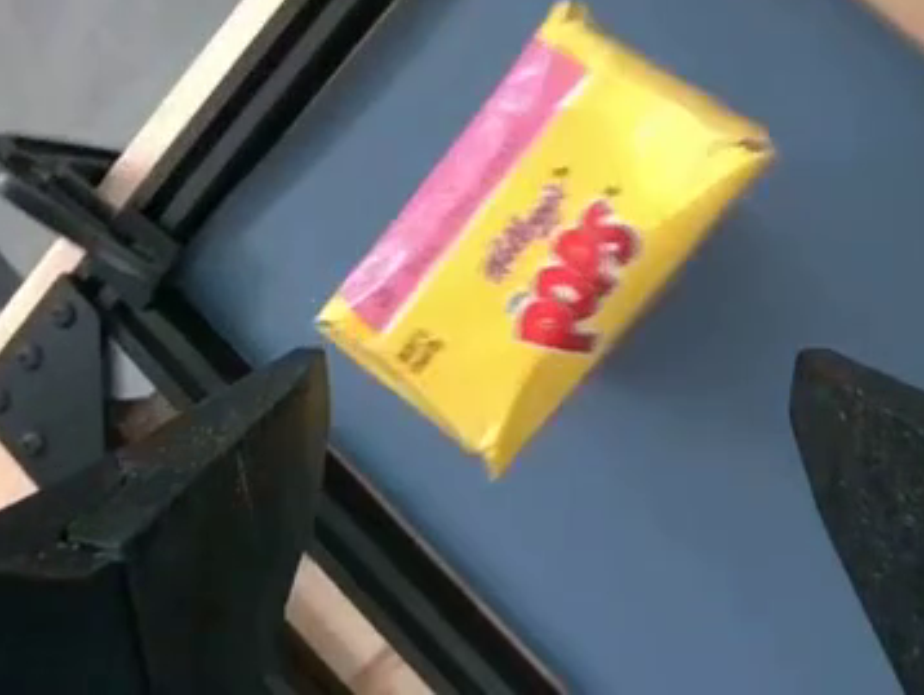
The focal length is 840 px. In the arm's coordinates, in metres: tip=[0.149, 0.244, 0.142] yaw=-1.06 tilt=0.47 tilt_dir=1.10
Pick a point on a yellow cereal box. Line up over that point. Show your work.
Yellow cereal box: pixel (587, 179)
Where the gripper would land: (591, 366)
Error right in the image ≈ 0.001 m
Error up in the image ≈ 0.028 m
Image right, in the arm's axes = (cos(yaw), sin(yaw)) = (cos(-1.06), sin(-1.06)) = (0.489, -0.872)
Image up, in the arm's axes = (-sin(yaw), cos(yaw)) = (0.872, 0.489)
Move = error right · image right + error up · image up = 0.001 · (0.489, -0.872) + 0.028 · (0.872, 0.489) = (0.025, 0.013) m
New position = tip + move = (0.149, 0.244) + (0.025, 0.013) = (0.174, 0.257) m
Distance to move = √(0.025² + 0.013²) = 0.028 m
Lined up already (within 0.02 m)? 0.028 ≥ 0.02, so no
